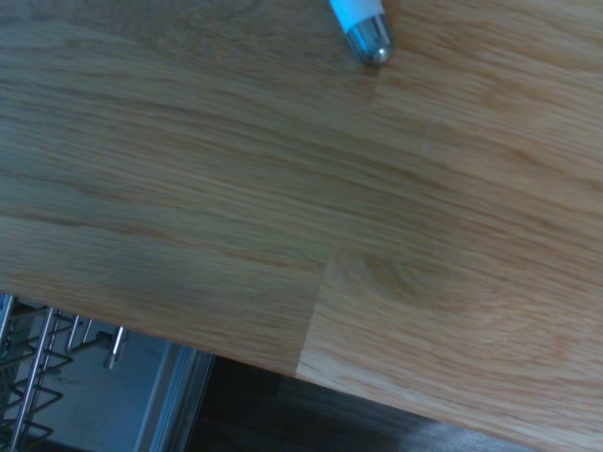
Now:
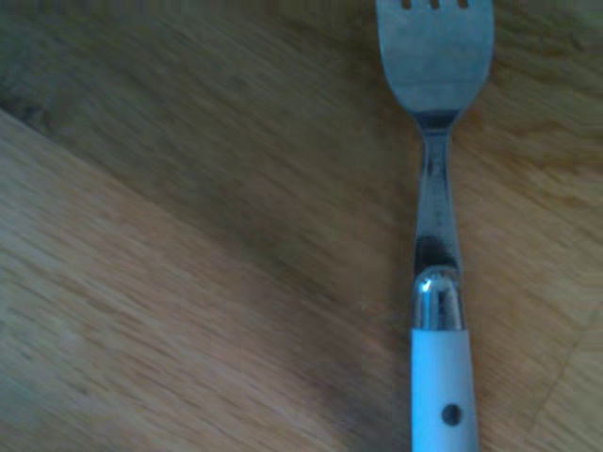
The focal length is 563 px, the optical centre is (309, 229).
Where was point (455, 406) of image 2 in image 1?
out of view
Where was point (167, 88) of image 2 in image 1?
out of view
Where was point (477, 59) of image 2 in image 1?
out of view
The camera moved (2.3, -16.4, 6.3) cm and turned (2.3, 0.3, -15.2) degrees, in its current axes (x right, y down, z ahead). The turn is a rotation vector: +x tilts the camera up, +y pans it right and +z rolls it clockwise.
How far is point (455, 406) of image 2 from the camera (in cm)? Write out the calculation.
Same point in image 1: out of view, so can't triangulate
Depth by eye ≈ 12.5 cm
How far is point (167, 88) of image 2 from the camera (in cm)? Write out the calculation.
Same point in image 1: out of view, so can't triangulate
Depth by eye ≈ 14.4 cm
